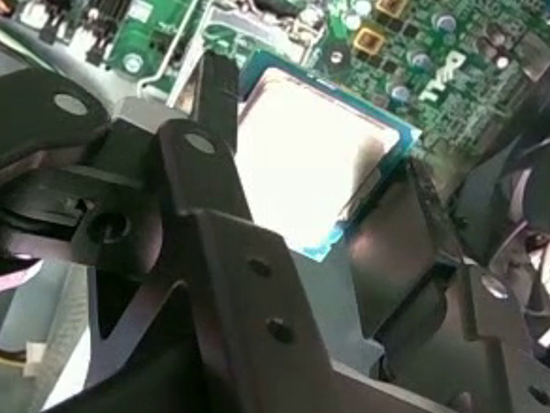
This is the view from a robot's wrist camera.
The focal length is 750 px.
[request] Give the depth of the surface at (x=260, y=236) relative to the camera. Roughly is fine.
[reply] 9 centimetres
[request] Tell which is farther away: the surface at (x=145, y=287) or the surface at (x=447, y=183).
[reply] The surface at (x=447, y=183)
[request] Estimate the camera's range to the surface at (x=78, y=121). Roughly is fine.
[reply] 10 centimetres
[request] When you look at this picture and think about how far things are from the camera, which would you say is nearer, the surface at (x=136, y=80) or the surface at (x=121, y=323)?
[reply] The surface at (x=121, y=323)
